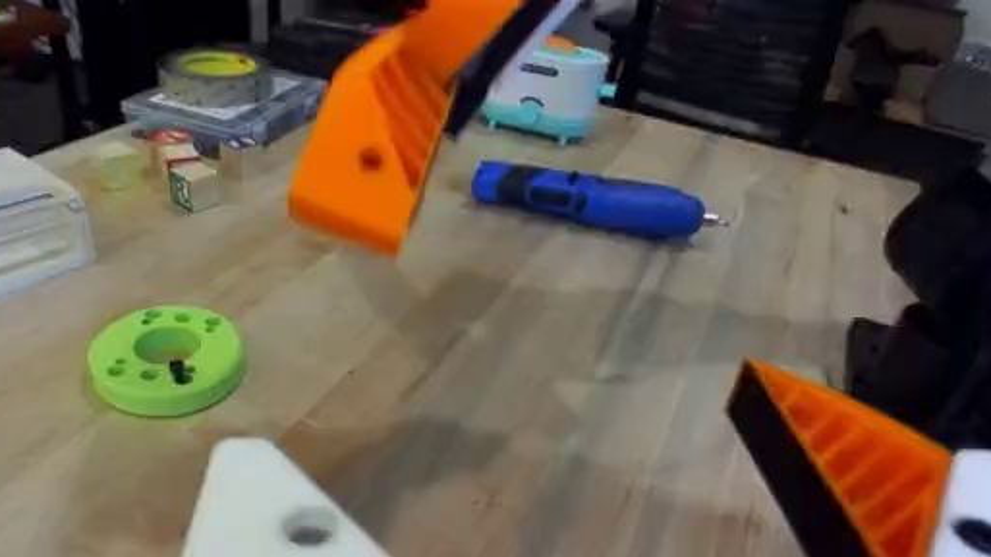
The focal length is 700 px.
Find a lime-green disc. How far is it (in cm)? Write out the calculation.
Pixel: (149, 385)
Edges: (92, 376), (239, 346)
Span in the image = √((239 - 92)² + (376 - 346)²) = 150 px
Physical span ≈ 8.3 cm
Depth = focal length · physical span / span in the image = 700 · 8.3 / 150 = 38.7 cm
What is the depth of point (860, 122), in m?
1.651
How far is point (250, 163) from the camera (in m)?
0.652
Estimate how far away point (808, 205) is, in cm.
71.9
